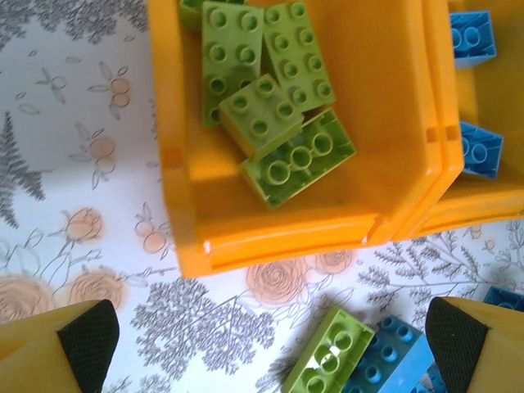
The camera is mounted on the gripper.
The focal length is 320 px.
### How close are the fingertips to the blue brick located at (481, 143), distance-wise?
My estimate: 20.5 cm.

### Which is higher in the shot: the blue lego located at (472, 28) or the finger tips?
In the shot, the blue lego located at (472, 28) appears higher than the finger tips.

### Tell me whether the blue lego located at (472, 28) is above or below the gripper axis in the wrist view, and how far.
Go 8.1 cm up.

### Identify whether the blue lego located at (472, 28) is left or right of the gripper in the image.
Hmm, right.

